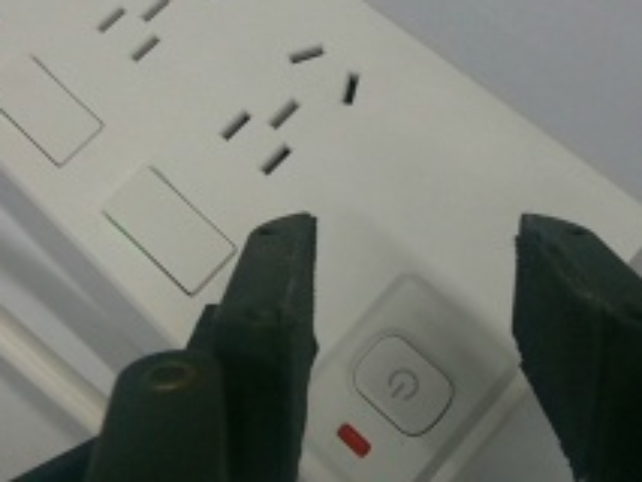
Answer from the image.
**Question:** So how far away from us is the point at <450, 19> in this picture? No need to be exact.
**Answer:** 18 centimeters

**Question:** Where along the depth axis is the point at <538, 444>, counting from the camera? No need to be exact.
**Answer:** 14 centimeters

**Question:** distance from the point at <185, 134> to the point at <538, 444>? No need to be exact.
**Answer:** 10 centimeters

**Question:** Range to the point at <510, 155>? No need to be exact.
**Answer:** 13 centimeters

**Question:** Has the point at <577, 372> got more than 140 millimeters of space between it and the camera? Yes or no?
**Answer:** no

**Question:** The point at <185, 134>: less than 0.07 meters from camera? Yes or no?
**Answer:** no

